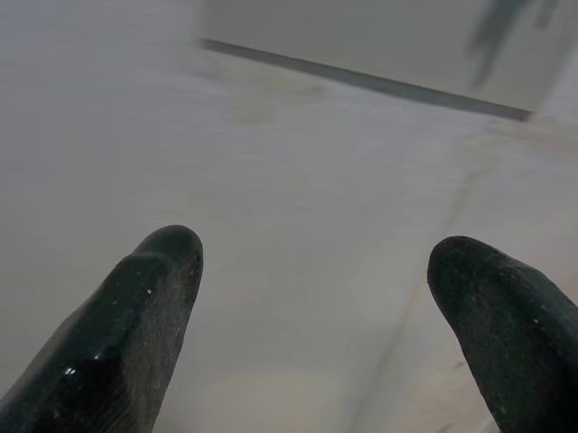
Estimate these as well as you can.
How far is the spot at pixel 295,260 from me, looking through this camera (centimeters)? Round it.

Around 41 cm.

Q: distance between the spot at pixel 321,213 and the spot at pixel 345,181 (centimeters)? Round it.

Around 4 cm.

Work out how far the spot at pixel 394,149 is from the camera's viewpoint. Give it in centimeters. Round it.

Around 35 cm.

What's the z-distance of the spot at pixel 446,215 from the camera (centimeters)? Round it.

Around 41 cm.

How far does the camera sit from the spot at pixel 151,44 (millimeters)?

Around 269 mm.

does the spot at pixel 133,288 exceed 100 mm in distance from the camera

No.

